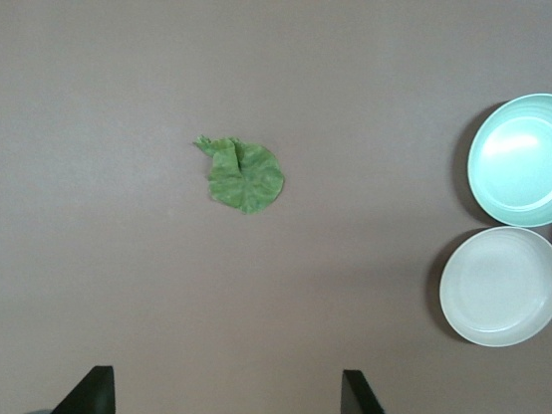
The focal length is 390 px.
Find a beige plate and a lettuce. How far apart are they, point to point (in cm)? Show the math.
Beige plate: at (501, 288), depth ≈ 62.5 cm
Lettuce: at (245, 177), depth ≈ 59.6 cm
Difference in the image plane ≈ 45.2 cm
Depth difference = 62.5 - 59.6 = 2.9 cm
Straight-line distance = √(difference in the image plane² + depth difference²) = √(45.2² + 2.9²) = 45.3 cm
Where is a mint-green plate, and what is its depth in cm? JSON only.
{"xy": [522, 158], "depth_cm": 59.6}
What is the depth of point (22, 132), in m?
0.590
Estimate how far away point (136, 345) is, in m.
0.646
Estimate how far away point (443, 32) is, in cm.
57.3
